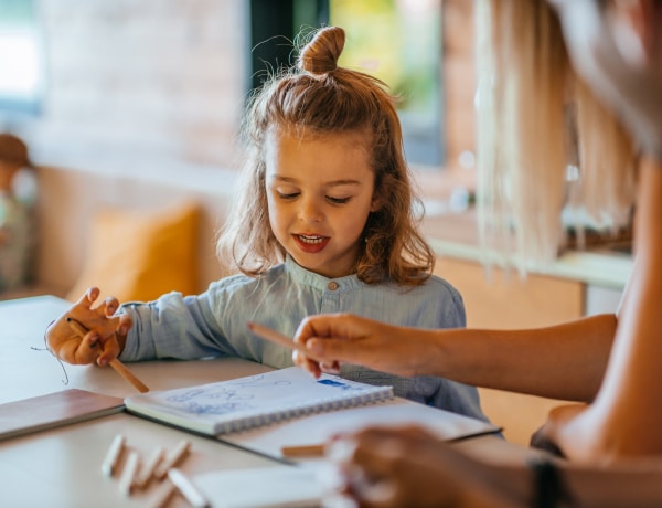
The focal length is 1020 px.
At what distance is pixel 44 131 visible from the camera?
4.72 metres

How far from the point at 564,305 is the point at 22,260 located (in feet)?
7.66

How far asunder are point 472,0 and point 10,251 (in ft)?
6.56

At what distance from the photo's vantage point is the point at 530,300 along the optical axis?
230 centimetres

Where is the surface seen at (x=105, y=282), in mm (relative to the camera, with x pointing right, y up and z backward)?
(-721, -90, -3264)

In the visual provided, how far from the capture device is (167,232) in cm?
320

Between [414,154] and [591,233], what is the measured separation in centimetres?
80

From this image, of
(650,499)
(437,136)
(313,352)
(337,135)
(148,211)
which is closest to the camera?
(650,499)

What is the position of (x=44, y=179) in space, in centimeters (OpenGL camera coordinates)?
(-108, 28, -385)

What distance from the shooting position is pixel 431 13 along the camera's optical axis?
286 centimetres

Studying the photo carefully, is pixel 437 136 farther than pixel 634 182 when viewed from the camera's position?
Yes

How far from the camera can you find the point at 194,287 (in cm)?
325

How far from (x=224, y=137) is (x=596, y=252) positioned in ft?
5.99

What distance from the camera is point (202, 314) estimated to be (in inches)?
60.9

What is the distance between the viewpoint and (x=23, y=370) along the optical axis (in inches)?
56.3

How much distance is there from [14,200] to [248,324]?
116 inches

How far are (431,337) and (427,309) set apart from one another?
1.02 feet

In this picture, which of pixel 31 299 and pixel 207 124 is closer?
pixel 31 299

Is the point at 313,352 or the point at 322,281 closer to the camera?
the point at 313,352

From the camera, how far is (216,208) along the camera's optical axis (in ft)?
10.3

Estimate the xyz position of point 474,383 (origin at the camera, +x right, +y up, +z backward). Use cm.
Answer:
(18, -16, -125)

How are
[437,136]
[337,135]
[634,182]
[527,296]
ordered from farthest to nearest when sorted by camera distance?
[437,136]
[527,296]
[337,135]
[634,182]

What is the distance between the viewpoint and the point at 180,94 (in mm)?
3881
